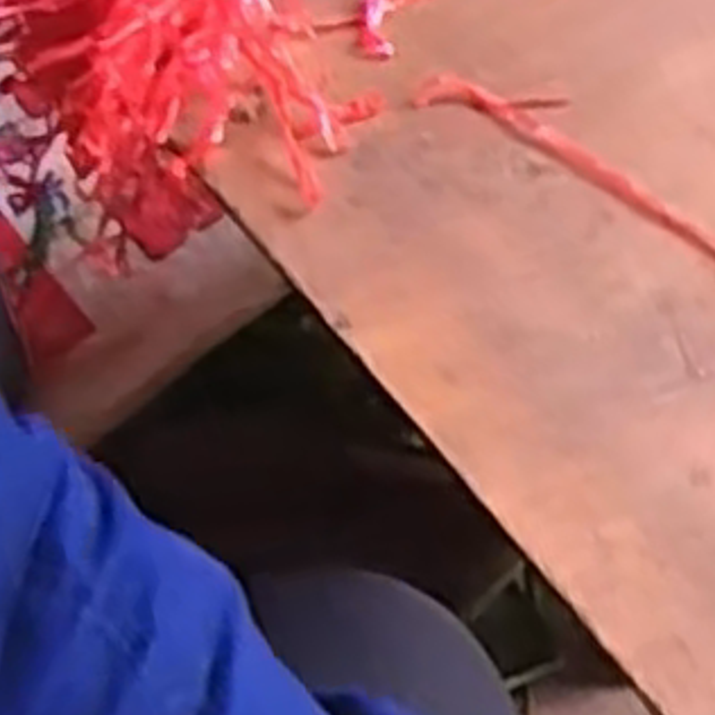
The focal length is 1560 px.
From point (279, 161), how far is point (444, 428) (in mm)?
163

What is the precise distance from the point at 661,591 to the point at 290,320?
0.40 metres

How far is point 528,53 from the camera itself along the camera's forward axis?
77.6 cm

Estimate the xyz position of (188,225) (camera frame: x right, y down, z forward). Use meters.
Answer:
(-0.113, -0.089, 1.045)

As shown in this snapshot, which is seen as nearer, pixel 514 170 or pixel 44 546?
pixel 44 546

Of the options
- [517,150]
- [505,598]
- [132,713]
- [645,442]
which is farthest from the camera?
[505,598]

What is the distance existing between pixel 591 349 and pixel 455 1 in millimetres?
210

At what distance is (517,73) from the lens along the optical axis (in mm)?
772

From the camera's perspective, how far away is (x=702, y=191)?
2.439ft

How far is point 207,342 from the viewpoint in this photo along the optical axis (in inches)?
39.14

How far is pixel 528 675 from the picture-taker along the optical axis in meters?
0.92

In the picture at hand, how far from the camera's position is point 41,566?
1.123 feet

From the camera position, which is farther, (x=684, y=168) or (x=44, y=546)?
(x=684, y=168)

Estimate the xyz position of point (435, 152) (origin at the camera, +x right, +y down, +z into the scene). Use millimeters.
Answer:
(38, -100, 755)

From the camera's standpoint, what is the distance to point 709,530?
669 millimetres

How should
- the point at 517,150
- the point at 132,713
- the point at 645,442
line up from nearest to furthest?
the point at 132,713
the point at 645,442
the point at 517,150

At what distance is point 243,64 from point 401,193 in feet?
0.34

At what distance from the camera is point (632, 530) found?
0.67 m

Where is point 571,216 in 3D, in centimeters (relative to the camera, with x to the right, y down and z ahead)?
(10.1, -6.7, 73.4)

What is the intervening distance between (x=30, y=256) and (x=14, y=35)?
0.837 feet

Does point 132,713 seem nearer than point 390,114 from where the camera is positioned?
Yes

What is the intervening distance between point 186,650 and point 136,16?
0.46 m

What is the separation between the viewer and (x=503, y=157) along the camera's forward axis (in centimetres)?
75.5
